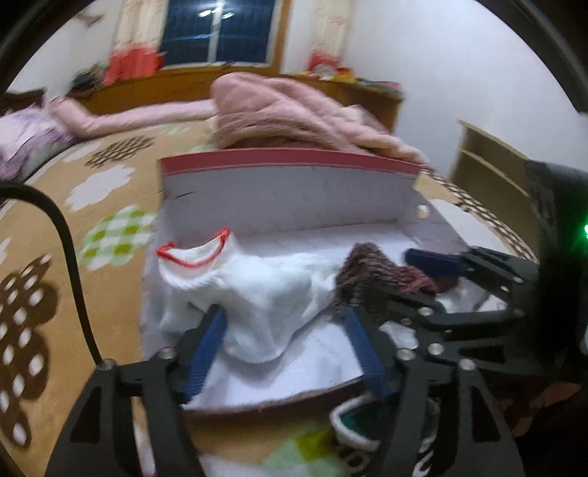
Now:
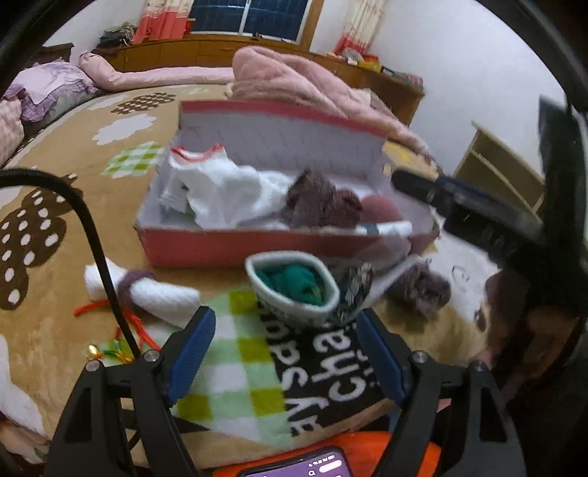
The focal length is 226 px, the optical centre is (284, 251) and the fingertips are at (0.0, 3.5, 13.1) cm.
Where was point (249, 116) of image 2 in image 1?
[255, 170]
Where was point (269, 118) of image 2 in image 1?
[282, 169]
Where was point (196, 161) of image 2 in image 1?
[205, 267]
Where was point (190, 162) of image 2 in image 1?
[197, 271]
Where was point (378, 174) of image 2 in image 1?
[412, 217]
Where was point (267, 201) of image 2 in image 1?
[314, 300]
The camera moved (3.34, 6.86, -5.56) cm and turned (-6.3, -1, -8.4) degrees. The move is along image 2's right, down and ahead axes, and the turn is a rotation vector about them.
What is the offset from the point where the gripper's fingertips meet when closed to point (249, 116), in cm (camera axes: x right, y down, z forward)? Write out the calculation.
Match in image 1: (255, 170)
Lens distortion: too large to triangulate
Depth by eye ≈ 23.1 cm
Right of the camera ≈ -4.1 cm
Down from the camera ≈ -16.1 cm
Offset = (right, down, depth) - fingertips = (-4.1, -16.1, 23.1) - (0.0, 3.5, 13.1) = (-4.1, -19.6, 10.0) cm
Would the fingertips close on that exact spot? no
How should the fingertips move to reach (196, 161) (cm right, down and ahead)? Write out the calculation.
Match in image 1: (205, 267)
Lens distortion: too large to triangulate
Depth by eye ≈ 17.3 cm
Right of the camera ≈ -7.5 cm
Down from the camera ≈ -7.7 cm
Offset = (right, down, depth) - fingertips = (-7.5, -7.7, 17.3) - (0.0, 3.5, 13.1) = (-7.5, -11.2, 4.2) cm
Would the fingertips close on that exact spot? no
